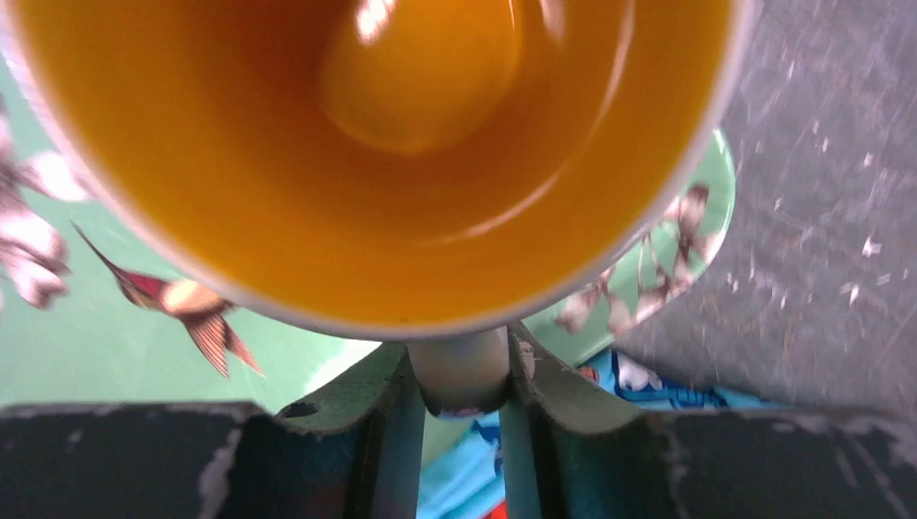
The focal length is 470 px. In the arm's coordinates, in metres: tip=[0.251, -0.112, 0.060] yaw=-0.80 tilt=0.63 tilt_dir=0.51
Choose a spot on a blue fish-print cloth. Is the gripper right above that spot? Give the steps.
Blue fish-print cloth: pixel (463, 491)
Where the gripper would land: (459, 319)
Gap right in the picture: about 0.003 m
Gap up in the picture: about -0.074 m
Picture right, in the arm's axes = (cos(yaw), sin(yaw)) = (cos(-0.80), sin(-0.80)) = (0.697, -0.717)
Picture up, in the arm's axes = (-sin(yaw), cos(yaw)) = (0.717, 0.697)
Move = gap right * picture right + gap up * picture up = 0.003 * (0.697, -0.717) + (-0.074) * (0.717, 0.697) = (-0.051, -0.054) m
Target = tip + move = (0.251, -0.112) + (-0.051, -0.054) = (0.200, -0.166) m
Distance to move = sqrt((-0.051)^2 + (-0.054)^2) = 0.074 m
Lined up (within 0.02 m)? 0.074 >= 0.02, so no
